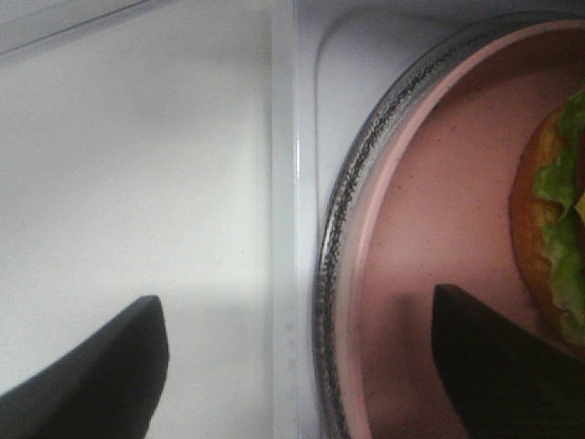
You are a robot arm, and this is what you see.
Input: I need the distance from the fingertips to the burger seen at <547, 197>. Measure in cm. Number only.
Output: 8.7
